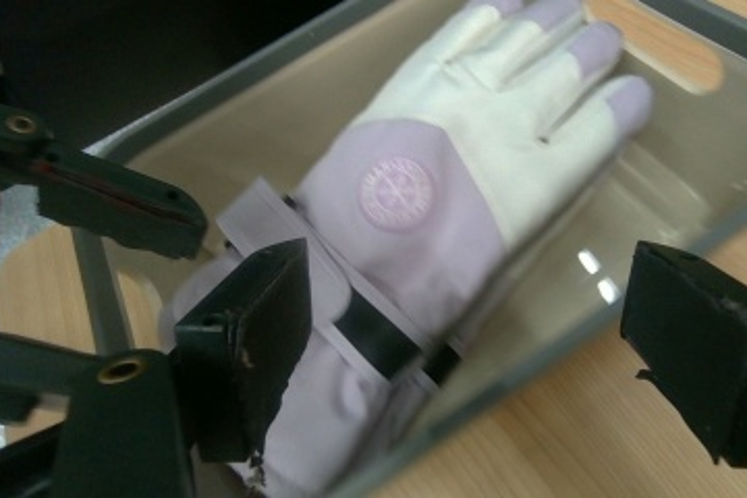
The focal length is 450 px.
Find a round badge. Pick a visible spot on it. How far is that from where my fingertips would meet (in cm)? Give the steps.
Where the fingertips would meet: pixel (457, 283), depth ≈ 11.2 cm
Round badge: pixel (397, 183), depth ≈ 17.4 cm
Forward = object depth − fingertip depth = 17.4 − 11.2 = 6.2 cm
Right of the fingertips ≈ -1.8 cm
Down from the fingertips ≈ -3.4 cm
Distance = √(forward² + right² + down²) = √(6.2² + (-1.8)² + (-3.4)²) = 7.3 cm
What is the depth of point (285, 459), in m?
0.143
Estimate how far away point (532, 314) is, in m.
0.220
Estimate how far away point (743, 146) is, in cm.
18.9
